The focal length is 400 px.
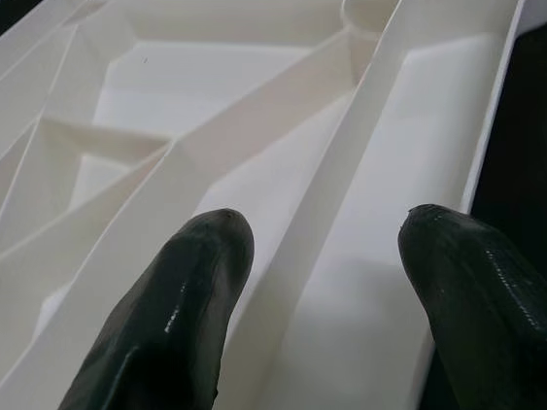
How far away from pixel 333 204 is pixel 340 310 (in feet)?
0.134

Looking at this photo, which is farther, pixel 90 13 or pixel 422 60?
pixel 90 13

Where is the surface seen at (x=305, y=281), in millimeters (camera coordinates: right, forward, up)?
(11, 138, -27)

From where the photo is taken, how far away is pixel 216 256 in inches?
2.82

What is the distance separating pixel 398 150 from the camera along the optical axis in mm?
159

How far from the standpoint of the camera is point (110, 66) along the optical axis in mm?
279

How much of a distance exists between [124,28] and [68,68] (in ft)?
0.163

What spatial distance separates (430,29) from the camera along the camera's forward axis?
18.1 centimetres

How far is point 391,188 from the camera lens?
0.489ft

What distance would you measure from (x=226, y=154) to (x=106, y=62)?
157mm

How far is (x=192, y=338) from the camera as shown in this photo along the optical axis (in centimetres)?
5.9

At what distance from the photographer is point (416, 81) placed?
17.6 cm

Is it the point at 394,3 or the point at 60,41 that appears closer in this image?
the point at 394,3

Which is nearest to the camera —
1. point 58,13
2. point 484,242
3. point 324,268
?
point 484,242

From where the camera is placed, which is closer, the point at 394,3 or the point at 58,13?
the point at 394,3

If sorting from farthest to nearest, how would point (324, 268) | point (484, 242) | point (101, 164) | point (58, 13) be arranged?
point (58, 13) → point (101, 164) → point (324, 268) → point (484, 242)

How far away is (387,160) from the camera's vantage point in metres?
0.158

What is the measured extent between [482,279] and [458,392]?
0.83 inches

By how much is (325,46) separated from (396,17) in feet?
0.111

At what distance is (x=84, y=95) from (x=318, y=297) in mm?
210

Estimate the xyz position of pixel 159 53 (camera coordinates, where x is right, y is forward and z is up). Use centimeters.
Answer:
(-7.6, 26.5, 10.1)

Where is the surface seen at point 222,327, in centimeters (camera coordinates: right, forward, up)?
(-1.0, 7.5, -2.3)

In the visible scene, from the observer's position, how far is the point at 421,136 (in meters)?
0.158
